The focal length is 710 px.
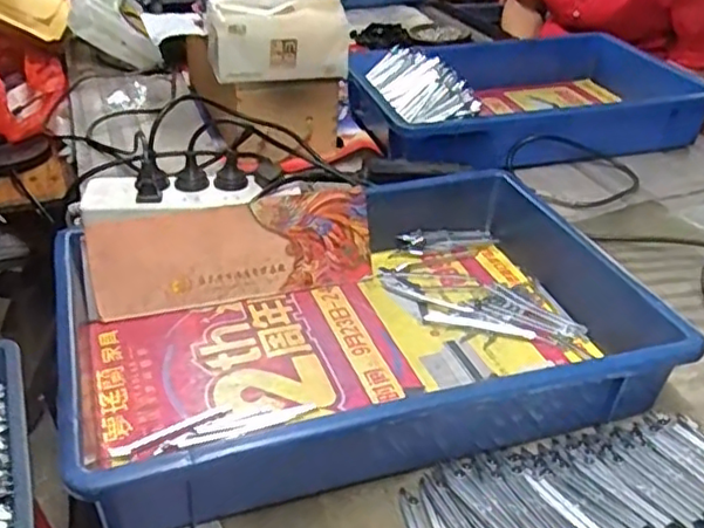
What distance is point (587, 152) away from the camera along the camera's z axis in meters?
0.89

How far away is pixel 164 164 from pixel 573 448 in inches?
21.44

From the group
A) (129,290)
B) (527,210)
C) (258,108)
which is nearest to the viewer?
(129,290)

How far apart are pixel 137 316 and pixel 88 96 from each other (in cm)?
56.1

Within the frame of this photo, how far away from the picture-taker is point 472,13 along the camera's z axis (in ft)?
5.01

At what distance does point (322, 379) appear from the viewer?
533 mm

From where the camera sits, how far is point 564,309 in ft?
2.03

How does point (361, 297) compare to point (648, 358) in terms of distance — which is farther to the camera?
point (361, 297)

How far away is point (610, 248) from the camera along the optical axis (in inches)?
28.48

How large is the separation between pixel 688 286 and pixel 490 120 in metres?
0.28

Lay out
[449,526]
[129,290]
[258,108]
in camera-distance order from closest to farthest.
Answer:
1. [449,526]
2. [129,290]
3. [258,108]

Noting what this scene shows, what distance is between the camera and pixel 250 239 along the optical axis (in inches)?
24.05

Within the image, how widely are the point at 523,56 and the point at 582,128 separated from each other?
0.22 m

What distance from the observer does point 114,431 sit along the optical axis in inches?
19.12

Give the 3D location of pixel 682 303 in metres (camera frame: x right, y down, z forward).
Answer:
(0.296, 0.036, 0.646)

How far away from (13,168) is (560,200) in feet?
2.44

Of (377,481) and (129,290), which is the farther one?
(129,290)

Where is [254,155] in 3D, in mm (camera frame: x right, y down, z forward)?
(-112, -125, 812)

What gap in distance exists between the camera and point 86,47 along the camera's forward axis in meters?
1.09

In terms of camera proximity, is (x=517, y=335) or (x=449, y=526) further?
(x=517, y=335)

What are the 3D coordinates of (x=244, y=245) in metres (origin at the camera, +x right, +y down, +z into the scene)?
(-0.094, -0.016, 0.611)

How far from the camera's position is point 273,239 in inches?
24.34

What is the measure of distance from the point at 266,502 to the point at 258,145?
1.600 ft
